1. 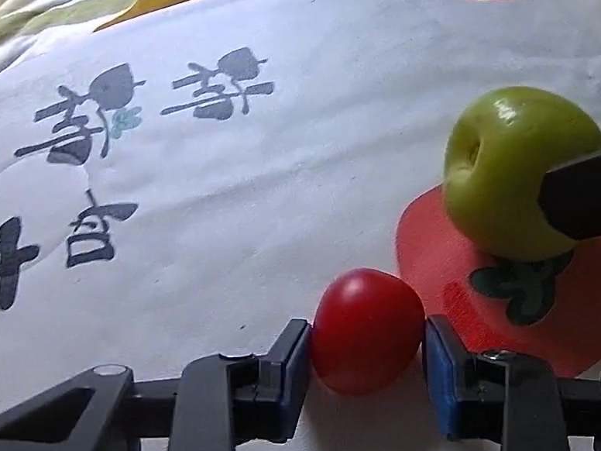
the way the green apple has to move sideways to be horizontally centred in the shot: left.
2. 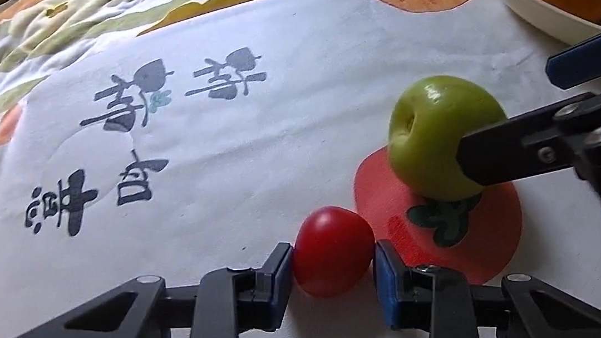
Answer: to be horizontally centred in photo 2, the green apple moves left.
